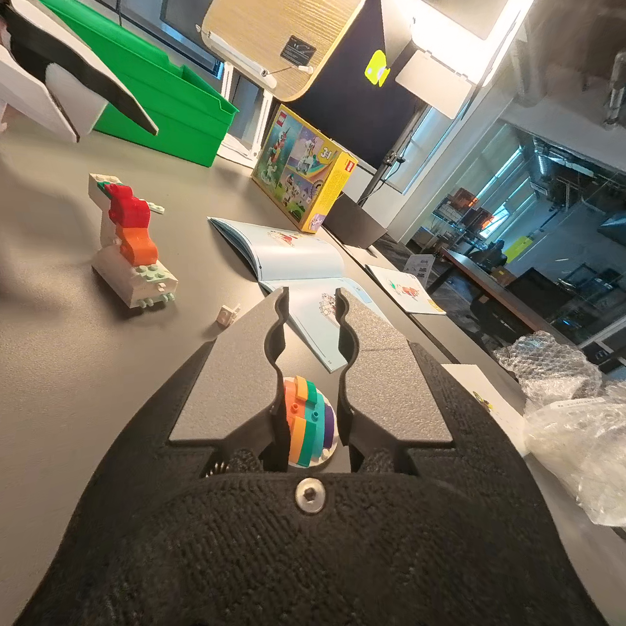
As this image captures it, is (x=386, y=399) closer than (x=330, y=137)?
Yes

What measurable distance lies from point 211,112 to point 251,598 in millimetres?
519

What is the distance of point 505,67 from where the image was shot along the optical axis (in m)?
3.871

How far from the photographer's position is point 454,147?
14.910 ft

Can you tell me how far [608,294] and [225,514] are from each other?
6.750 metres

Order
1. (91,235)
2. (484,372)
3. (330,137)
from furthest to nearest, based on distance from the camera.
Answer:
(330,137)
(484,372)
(91,235)

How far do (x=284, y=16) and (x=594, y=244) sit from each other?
21.476 feet

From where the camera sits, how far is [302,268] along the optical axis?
1.116 ft

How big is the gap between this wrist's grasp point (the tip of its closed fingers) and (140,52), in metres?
0.603

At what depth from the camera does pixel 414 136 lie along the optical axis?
13.902 ft

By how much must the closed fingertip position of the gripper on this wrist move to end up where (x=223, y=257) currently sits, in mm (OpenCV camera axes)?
(-97, -47, 133)

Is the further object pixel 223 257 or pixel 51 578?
pixel 223 257

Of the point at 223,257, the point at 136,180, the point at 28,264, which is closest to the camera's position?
the point at 28,264

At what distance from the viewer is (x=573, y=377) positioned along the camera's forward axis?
39.6cm

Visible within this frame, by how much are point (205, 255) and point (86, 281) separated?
0.356 feet

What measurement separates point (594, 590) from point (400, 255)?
4769 mm

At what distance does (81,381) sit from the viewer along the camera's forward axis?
13.5 cm

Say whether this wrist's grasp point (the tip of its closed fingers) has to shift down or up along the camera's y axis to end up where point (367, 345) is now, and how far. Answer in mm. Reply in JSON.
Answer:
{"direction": "down", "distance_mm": 25}

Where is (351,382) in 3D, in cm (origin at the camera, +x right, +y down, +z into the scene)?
(1.2, 2.1, 7.9)

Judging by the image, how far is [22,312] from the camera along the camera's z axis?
145 mm

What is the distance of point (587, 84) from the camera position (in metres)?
3.470

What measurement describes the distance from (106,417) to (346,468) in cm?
14.4

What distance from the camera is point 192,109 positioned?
1.254 feet

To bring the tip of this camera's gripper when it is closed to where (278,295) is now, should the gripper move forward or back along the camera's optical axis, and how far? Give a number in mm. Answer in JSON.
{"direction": "back", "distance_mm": 29}

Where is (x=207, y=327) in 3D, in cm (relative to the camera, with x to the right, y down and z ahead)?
(-8.2, 1.1, 20.4)

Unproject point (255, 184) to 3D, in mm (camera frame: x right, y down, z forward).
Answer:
(-117, -261, 535)

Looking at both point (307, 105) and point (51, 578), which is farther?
point (307, 105)
